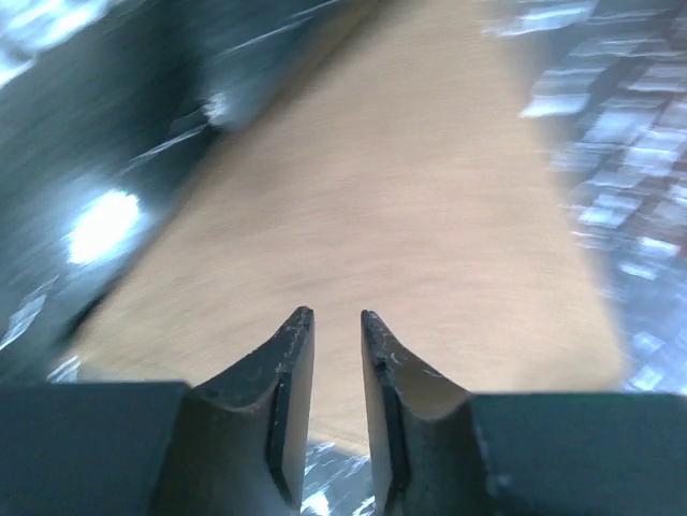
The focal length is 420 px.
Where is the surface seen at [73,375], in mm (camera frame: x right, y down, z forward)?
(-122, 51, 186)

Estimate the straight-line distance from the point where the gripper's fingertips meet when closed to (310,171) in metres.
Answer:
0.07

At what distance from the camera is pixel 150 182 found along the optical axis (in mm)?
158

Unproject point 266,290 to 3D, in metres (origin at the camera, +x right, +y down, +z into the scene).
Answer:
(-0.039, 0.014, 0.210)

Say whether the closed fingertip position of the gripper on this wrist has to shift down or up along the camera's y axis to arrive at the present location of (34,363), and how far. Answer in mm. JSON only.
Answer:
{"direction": "down", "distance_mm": 24}

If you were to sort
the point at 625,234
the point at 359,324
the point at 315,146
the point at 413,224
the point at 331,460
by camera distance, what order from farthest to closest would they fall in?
the point at 625,234 → the point at 331,460 → the point at 359,324 → the point at 413,224 → the point at 315,146

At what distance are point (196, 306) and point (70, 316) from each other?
5.1cm

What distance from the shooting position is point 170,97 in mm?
146

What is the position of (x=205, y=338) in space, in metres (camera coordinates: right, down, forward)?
(-0.070, 0.038, 0.208)

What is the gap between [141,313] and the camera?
7.29 inches

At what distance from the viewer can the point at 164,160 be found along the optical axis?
0.513 feet

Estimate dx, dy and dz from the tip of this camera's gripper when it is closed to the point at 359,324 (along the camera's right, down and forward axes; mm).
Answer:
(10, 18, 105)

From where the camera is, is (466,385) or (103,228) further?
(466,385)

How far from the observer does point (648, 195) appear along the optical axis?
1.089 feet

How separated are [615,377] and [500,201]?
42.8cm

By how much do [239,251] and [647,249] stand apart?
38.1 centimetres

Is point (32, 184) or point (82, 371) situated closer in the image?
point (32, 184)

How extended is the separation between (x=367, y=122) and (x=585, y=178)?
0.593 feet

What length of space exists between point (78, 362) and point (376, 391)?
16.1 centimetres

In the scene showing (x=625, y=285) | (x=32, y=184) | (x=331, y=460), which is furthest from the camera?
(x=625, y=285)

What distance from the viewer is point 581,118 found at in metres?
0.25

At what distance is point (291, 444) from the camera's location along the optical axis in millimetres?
79

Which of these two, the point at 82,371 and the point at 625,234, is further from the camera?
the point at 625,234

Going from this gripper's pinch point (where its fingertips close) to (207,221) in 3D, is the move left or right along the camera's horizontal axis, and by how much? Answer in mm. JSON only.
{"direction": "left", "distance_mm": 56}

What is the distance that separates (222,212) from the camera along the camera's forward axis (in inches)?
6.99

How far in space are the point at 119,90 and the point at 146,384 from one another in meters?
0.14

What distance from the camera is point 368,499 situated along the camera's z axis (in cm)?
39.3
